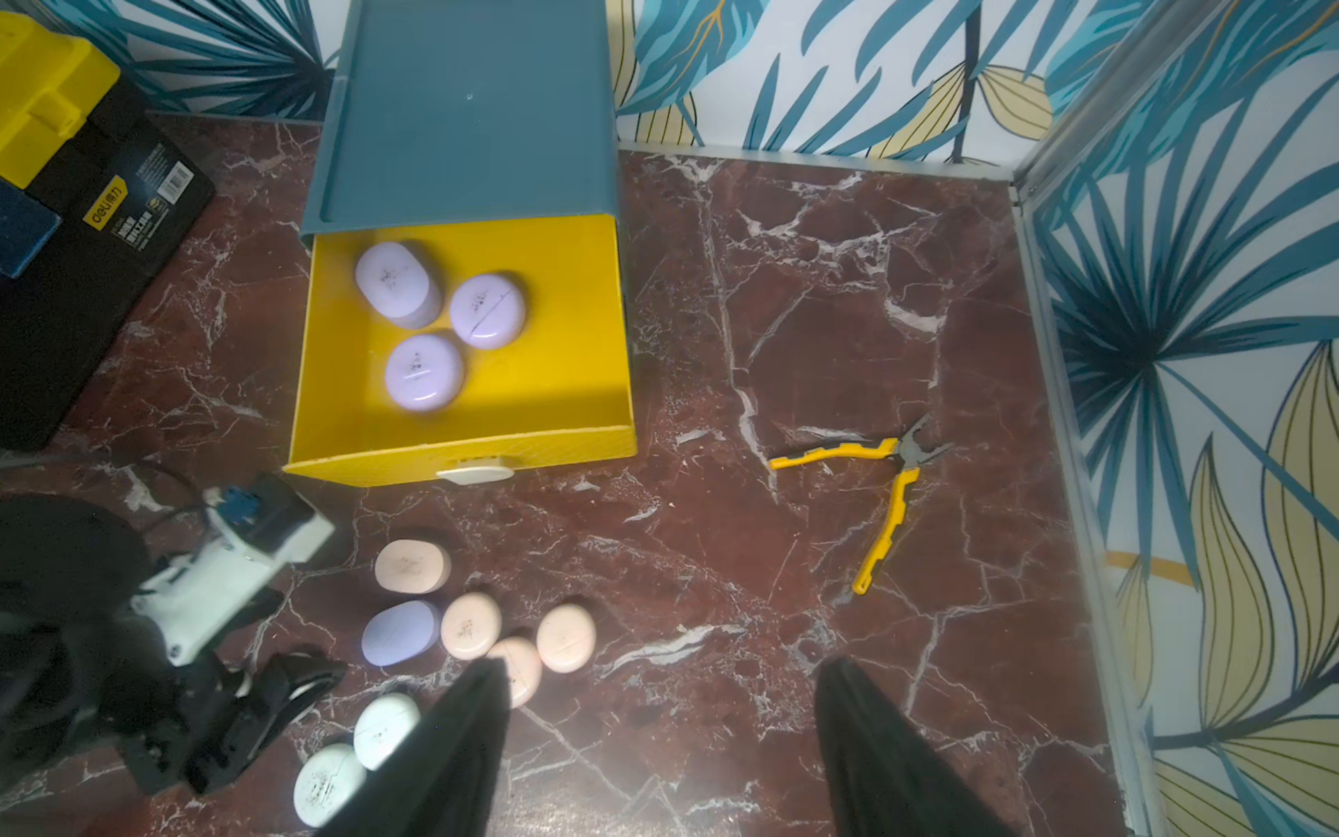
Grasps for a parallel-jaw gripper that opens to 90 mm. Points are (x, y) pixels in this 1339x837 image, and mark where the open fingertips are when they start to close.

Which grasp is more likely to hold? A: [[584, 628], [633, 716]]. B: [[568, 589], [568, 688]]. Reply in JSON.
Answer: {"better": "B", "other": "finger_hits_object"}

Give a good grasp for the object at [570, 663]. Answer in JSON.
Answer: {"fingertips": [[538, 608], [570, 688]]}

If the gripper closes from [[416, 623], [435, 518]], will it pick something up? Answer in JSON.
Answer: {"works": false, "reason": "blocked"}

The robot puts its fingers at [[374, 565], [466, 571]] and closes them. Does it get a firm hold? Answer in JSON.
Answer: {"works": true}

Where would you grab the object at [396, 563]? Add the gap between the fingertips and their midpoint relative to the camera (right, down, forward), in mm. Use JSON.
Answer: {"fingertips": [[394, 601], [397, 538]], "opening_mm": 51, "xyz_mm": [-236, 132, 424]}

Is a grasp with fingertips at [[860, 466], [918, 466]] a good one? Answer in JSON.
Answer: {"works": false, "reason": "too_narrow"}

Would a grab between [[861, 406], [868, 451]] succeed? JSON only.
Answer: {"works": false, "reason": "finger_hits_object"}

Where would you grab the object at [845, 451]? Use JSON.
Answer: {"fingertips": [[848, 439], [902, 528]]}

